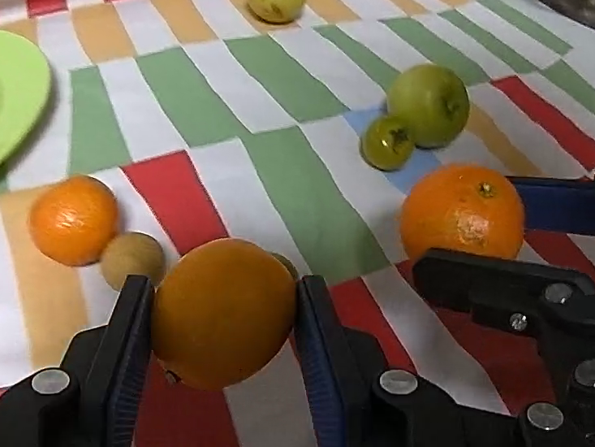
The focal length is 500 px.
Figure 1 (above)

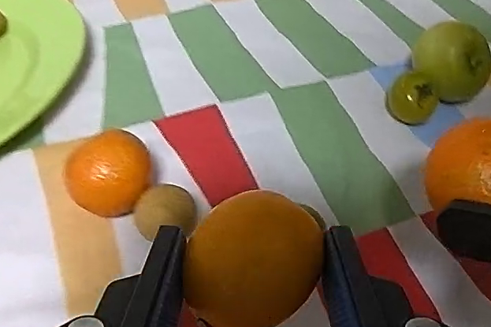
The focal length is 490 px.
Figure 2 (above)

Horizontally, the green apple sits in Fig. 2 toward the right.
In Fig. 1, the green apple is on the right.
